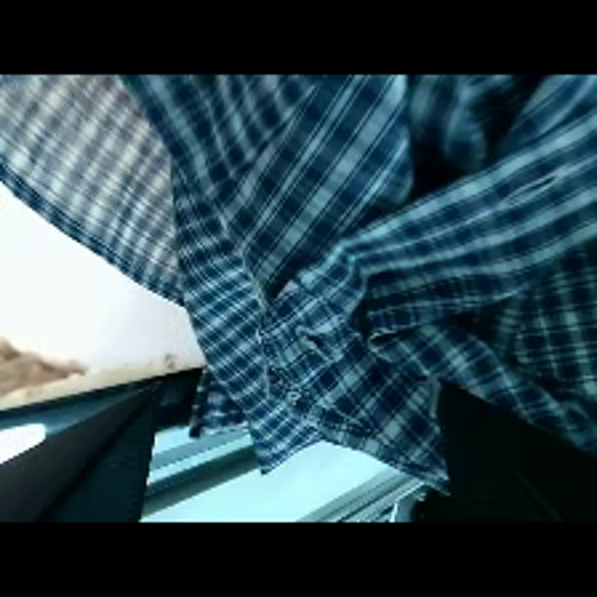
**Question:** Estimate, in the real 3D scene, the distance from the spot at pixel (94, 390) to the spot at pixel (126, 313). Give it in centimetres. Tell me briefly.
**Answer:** The distance is about 3.7 cm.

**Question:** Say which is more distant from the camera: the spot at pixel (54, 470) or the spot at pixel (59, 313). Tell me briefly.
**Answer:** I think the spot at pixel (59, 313).

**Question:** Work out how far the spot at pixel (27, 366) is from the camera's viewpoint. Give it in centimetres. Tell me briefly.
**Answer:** It's 25.4 cm away.

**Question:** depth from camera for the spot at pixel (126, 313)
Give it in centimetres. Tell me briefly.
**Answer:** Roughly 28.0 cm from the viewpoint.

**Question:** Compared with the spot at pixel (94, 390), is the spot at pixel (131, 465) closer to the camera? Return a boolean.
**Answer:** true

